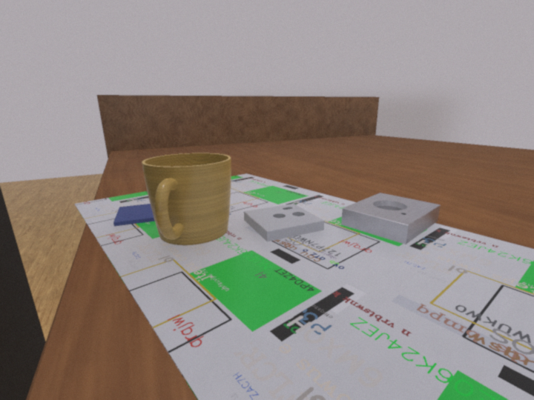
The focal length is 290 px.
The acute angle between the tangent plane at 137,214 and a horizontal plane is 0 degrees.
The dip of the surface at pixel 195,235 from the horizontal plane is 82 degrees.
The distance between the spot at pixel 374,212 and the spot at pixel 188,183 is 18.7 cm.
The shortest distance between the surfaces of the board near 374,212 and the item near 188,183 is 12.1 cm.
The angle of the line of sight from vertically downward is 73 degrees.
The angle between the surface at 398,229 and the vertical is 0 degrees.
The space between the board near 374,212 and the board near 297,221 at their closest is 2.6 cm.
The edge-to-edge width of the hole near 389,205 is 3.5 cm.
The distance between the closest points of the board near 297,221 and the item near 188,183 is 2.1 cm.
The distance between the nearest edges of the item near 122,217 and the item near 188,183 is 1.6 cm.
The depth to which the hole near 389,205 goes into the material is 0.7 cm.
